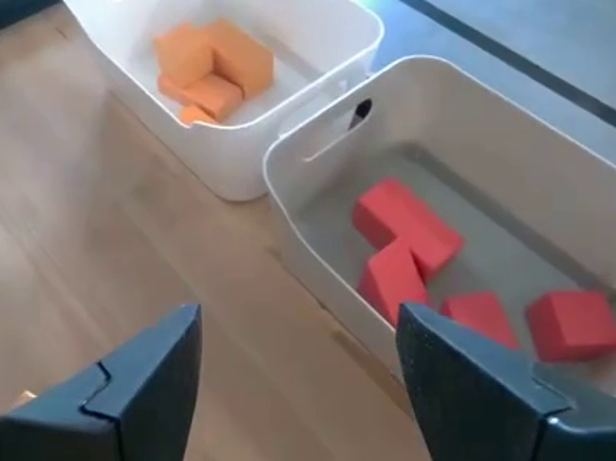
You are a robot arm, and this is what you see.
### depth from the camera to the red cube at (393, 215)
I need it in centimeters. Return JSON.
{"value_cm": 28.1}

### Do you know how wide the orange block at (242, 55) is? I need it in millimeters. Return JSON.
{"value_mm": 36}

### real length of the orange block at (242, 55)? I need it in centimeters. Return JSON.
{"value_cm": 6.5}

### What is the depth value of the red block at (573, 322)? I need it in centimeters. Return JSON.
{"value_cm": 24.4}

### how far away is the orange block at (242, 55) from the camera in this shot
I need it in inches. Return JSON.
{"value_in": 14.0}

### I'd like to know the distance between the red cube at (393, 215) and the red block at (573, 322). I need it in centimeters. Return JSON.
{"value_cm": 10.8}

